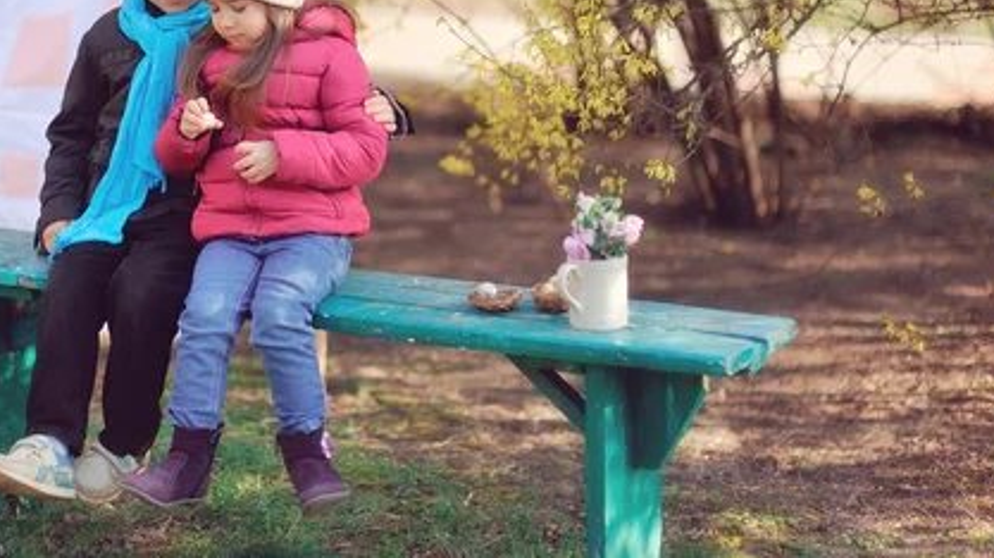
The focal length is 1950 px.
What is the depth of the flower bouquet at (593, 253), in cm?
338.9
